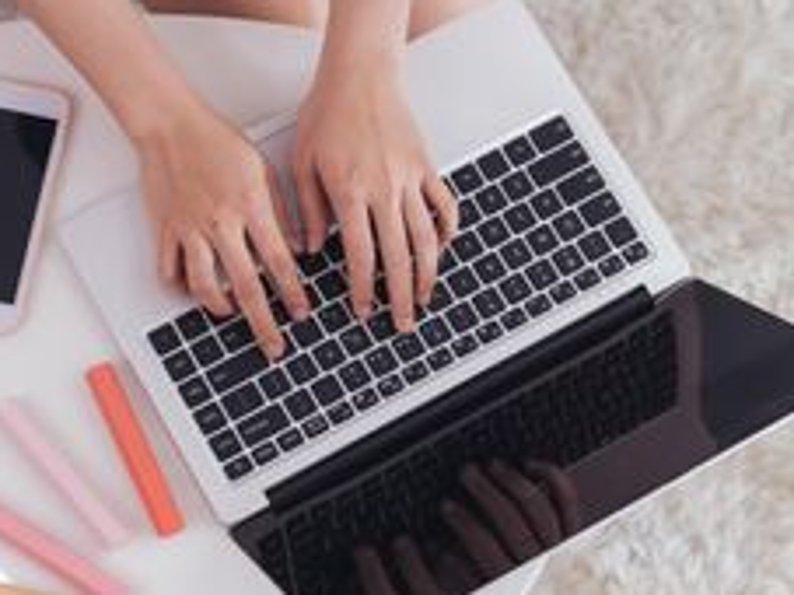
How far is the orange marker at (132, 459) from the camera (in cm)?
90.6
